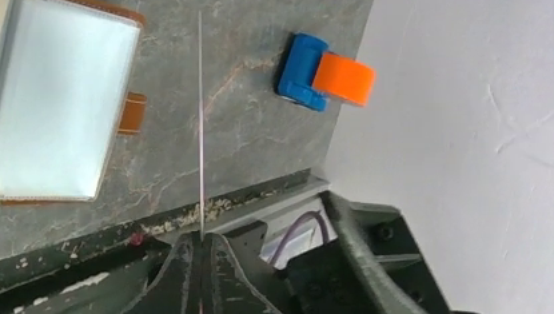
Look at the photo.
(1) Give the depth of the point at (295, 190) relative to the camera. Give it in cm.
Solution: 68.6cm
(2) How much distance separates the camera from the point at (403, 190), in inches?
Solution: 29.5in
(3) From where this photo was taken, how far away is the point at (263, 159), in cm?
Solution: 56.1cm
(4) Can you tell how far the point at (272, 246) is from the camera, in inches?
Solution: 25.1in
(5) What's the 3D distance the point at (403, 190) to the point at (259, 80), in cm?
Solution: 32.7cm
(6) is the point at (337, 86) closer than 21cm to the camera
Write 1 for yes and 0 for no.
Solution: 0
